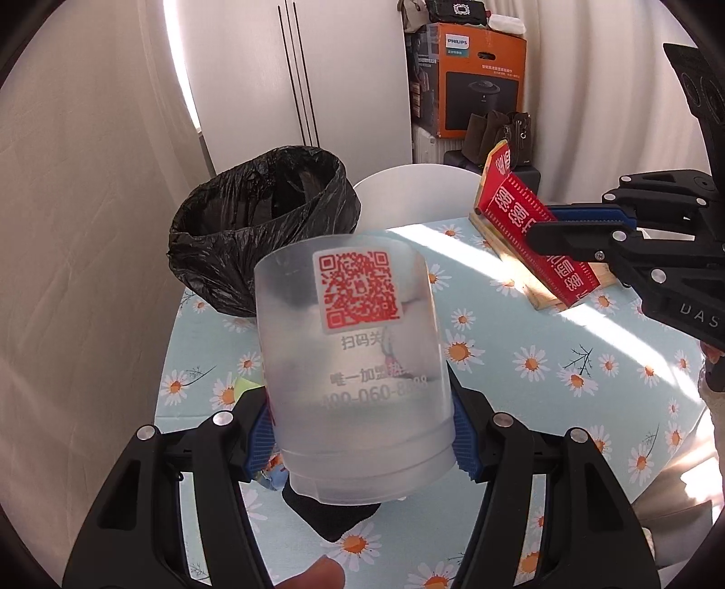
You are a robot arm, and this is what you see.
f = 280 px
[request] Estimate depth: pixel 437,264. (Unit: cm) Answer in JSON.
[reply] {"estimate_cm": 44.5}
[request] What distance is pixel 454,147 from the camera at in cm? Answer in JSON.
[reply] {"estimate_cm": 106.6}
[request] What distance separates the frosted plastic cup at pixel 353,363 from the camera in cm? Answer in JSON.
[reply] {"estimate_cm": 6.1}
[request] What is the distance between the camera and pixel 356,472 in cm? Answer in JSON.
[reply] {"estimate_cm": 5.6}
[request] Say how far the frosted plastic cup at pixel 353,363 is from pixel 454,147. (Unit: cm) Answer in JSON.
[reply] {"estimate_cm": 127.6}
[request] Tell me if pixel 549,138 is beyond 50 centimeters from the camera. Answer in JSON.
[reply] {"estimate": true}
[request] distance from camera to pixel 554,200 in cm? Answer in JSON.
[reply] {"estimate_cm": 92.0}
[request] Let me know the depth of pixel 199,272. (Unit: cm) Answer in JSON.
[reply] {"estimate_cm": 26.0}
